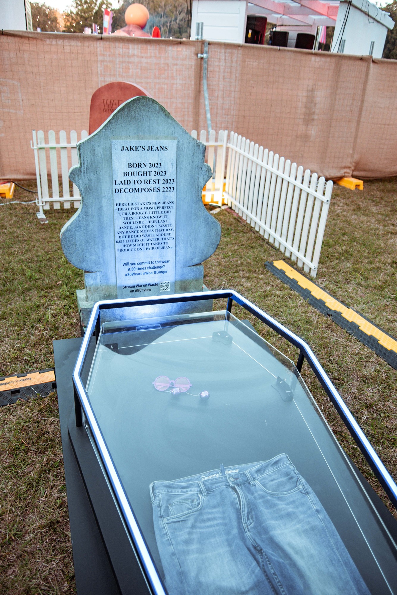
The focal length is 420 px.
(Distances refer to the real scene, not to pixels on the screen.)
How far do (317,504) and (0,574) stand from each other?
155 cm

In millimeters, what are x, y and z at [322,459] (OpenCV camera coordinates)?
(586, 764, 1980)

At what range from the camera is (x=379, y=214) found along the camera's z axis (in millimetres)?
7492

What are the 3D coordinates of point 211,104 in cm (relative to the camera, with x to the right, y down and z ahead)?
(25, -369, 802)

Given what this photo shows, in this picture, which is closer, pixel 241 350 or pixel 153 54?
pixel 241 350

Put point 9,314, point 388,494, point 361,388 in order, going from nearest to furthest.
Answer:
point 388,494
point 361,388
point 9,314

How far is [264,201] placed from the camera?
6023mm

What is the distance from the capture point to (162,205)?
342 cm

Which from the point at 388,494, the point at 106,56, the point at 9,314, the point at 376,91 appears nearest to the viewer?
the point at 388,494

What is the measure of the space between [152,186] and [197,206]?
0.43 metres

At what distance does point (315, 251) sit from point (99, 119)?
3.00 meters

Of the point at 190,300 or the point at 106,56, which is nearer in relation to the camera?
the point at 190,300

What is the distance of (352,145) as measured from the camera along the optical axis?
9.23m

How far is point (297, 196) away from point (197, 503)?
14.2ft

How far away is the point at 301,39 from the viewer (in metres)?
14.3

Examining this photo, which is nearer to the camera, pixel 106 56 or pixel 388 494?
pixel 388 494

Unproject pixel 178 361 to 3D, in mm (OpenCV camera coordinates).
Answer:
(-128, 402, 2660)

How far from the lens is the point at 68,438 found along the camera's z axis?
246cm

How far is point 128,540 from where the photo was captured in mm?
1834

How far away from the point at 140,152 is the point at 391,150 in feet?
27.9

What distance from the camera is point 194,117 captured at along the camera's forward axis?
8.11 meters

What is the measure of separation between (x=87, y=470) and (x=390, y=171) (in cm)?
1017

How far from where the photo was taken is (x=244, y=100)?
8141mm
